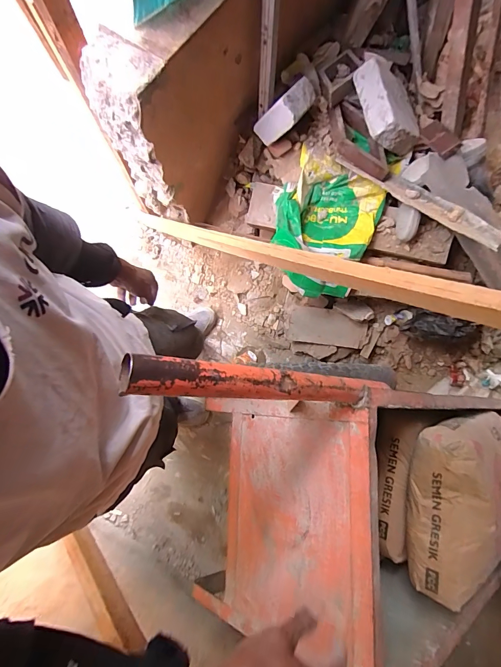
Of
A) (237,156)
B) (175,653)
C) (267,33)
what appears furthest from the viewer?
(237,156)

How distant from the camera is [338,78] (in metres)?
1.143

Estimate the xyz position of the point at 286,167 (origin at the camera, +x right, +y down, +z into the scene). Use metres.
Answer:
(0.118, -0.550, 1.150)

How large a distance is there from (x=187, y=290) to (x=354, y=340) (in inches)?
28.60

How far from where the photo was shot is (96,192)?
2.285m

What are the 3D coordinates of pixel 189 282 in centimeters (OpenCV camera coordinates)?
(-26.2, -22.2, 149.9)

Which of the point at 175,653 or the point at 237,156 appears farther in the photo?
the point at 237,156

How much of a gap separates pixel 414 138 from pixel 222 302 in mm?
887

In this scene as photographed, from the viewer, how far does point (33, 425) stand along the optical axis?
25.6 cm

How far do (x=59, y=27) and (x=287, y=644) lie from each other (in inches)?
43.77

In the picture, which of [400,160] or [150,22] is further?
[400,160]

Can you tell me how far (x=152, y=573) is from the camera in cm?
118.4

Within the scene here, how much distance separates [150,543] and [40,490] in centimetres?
123.8

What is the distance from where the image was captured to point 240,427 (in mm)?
792

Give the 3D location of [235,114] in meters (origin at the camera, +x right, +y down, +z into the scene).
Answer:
(-0.047, -0.702, 1.112)

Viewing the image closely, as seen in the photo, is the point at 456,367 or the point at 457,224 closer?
the point at 457,224

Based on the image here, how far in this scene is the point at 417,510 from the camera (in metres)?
0.769

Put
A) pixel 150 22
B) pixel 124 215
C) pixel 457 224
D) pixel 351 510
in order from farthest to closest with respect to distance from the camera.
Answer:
pixel 124 215
pixel 457 224
pixel 150 22
pixel 351 510

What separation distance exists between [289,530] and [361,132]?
3.705 feet

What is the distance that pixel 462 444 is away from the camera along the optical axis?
74.2 cm

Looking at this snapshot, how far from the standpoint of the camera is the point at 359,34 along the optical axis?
1.173m

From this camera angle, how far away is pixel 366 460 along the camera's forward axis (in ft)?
1.870

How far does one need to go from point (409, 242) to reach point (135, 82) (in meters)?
0.889
